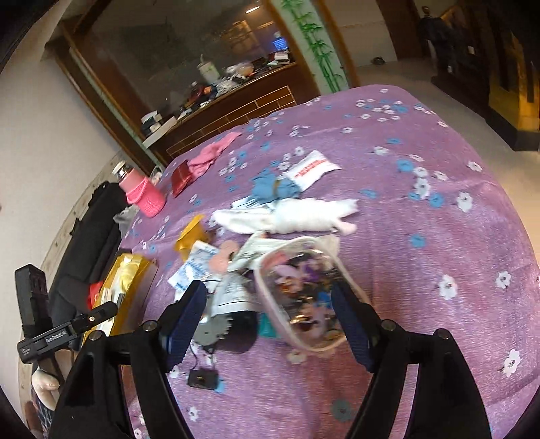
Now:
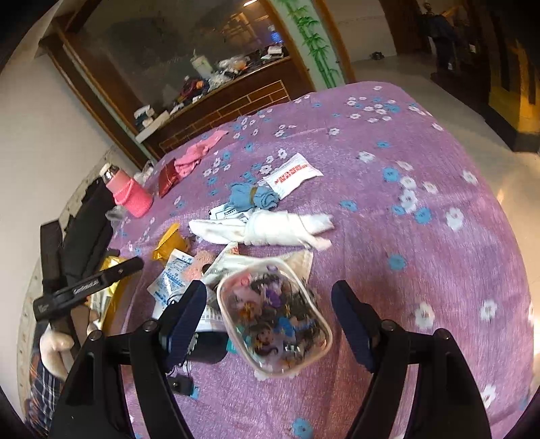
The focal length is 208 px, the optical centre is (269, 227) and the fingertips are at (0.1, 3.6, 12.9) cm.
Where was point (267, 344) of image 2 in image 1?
[309, 318]
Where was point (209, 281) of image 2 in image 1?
[238, 267]
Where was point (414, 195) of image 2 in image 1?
[427, 183]
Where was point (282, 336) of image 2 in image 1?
[323, 310]
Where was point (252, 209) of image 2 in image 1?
[275, 200]
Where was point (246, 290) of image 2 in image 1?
[285, 266]
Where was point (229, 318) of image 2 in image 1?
[269, 294]
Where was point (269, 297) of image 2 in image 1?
[307, 273]
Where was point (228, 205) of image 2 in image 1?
[251, 197]
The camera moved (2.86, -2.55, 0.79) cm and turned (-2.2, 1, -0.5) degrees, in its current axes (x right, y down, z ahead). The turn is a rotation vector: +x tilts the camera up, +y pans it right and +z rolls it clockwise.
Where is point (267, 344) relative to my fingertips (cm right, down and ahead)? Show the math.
In image 1: (309, 318)
Lens distortion: too large to triangulate
Depth by eye ≈ 14.4 cm
Right of the camera ≈ -0.1 cm
Down from the camera ≈ 9.1 cm
From the fingertips = (right, down, depth) - fingertips = (-0.1, 9.1, 14.4) - (0.1, 3.6, 12.9) = (-0.2, 5.5, 1.5) cm
Would closing now pinch that exact spot? no
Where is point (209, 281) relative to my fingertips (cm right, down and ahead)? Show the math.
In image 1: (238, 267)
Lens distortion: too large to triangulate
Depth by eye ≈ 22.2 cm
Right of the camera ≈ -6.7 cm
Down from the camera ≈ 6.2 cm
From the fingertips = (right, down, depth) - fingertips = (-6.7, 6.2, 22.2) - (0.1, 3.6, 12.9) = (-6.8, 2.6, 9.3) cm
Would closing now pinch that exact spot? no
